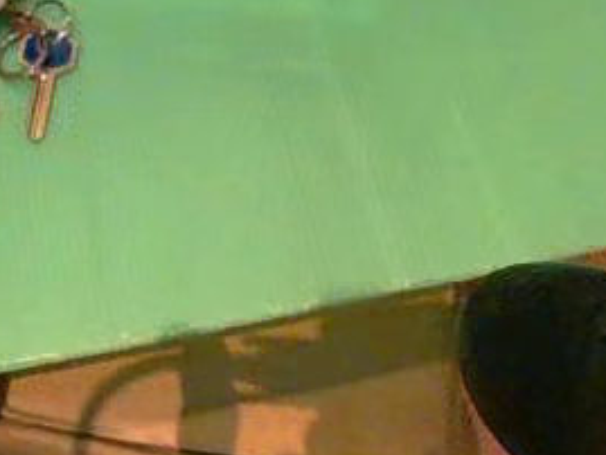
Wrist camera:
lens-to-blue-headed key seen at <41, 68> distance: 0.318 m
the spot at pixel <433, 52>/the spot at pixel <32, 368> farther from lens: the spot at pixel <433, 52>
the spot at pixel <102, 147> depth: 0.307 m
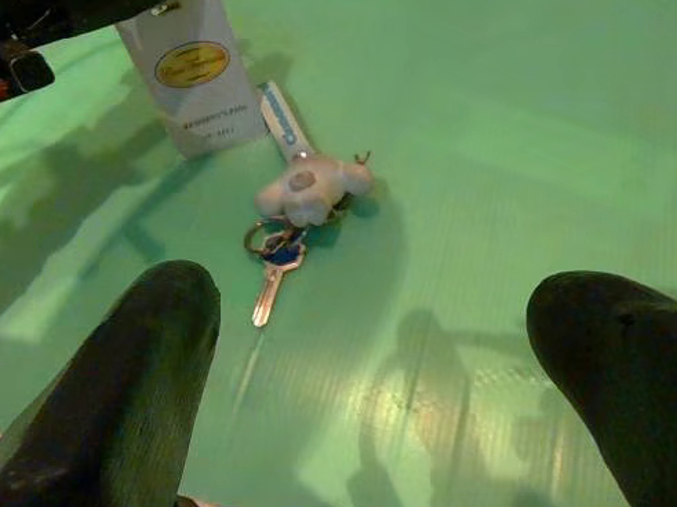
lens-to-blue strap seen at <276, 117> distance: 0.293 m
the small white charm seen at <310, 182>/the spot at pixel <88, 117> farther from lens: the spot at pixel <88, 117>
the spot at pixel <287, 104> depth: 0.298 m
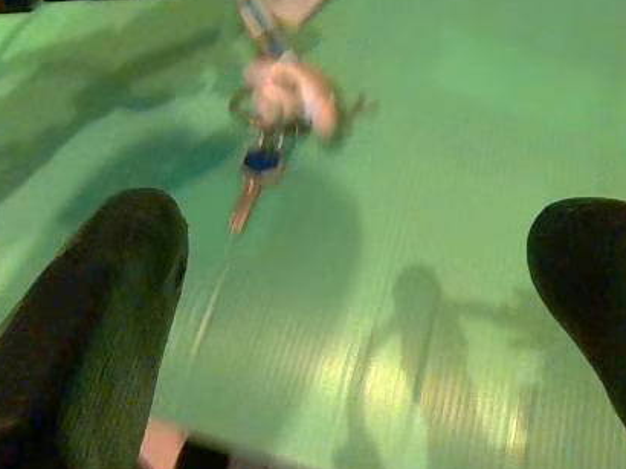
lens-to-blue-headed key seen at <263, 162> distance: 0.283 m
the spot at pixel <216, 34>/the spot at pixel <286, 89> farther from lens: the spot at pixel <216, 34>
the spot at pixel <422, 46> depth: 0.301 m
